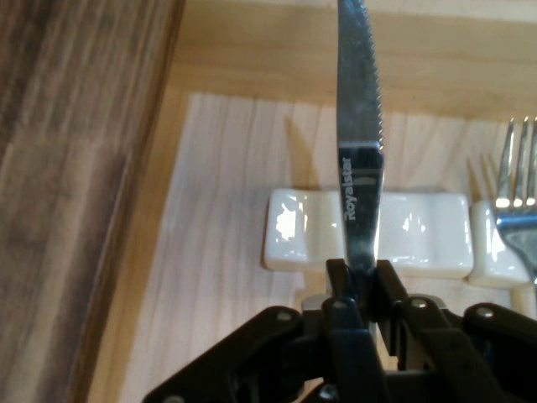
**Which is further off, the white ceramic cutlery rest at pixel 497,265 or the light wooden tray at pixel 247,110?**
the light wooden tray

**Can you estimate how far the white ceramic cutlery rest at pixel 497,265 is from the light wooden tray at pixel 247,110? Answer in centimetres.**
16.4 centimetres

